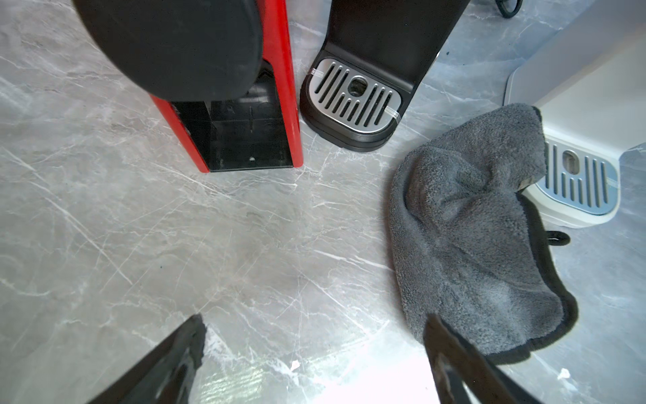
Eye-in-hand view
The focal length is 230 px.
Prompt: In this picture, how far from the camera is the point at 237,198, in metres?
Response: The depth is 0.231 m.

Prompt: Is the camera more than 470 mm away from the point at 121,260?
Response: No

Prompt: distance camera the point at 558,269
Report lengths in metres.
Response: The depth is 0.241 m.

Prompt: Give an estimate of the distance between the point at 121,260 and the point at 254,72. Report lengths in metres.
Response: About 0.213 m.

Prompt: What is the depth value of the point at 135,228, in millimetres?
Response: I'd say 214 mm.

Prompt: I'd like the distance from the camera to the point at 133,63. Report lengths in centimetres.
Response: The camera is 8.8 cm from the point at 133,63.

